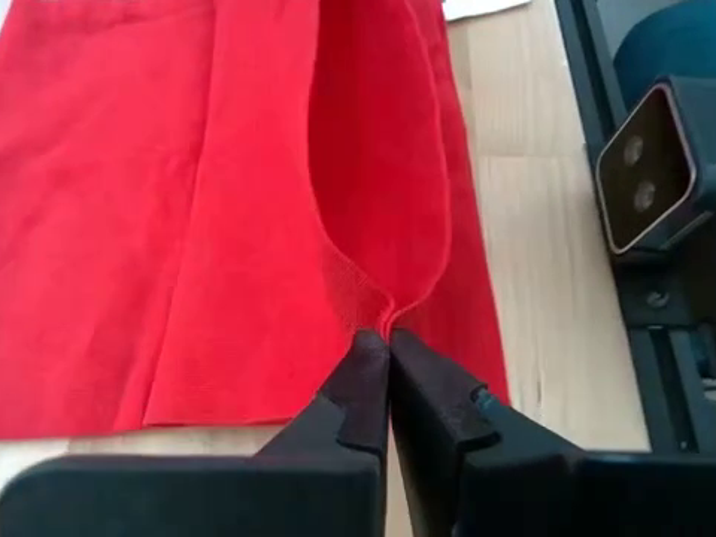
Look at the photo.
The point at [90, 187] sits 204 mm from the camera.
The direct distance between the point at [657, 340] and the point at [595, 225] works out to 47 mm.
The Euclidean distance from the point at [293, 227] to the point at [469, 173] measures 74 mm.
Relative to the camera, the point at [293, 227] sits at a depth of 183 mm.
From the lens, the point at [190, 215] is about 190 mm away.
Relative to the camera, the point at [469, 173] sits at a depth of 196 mm.
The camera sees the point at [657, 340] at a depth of 164 mm.
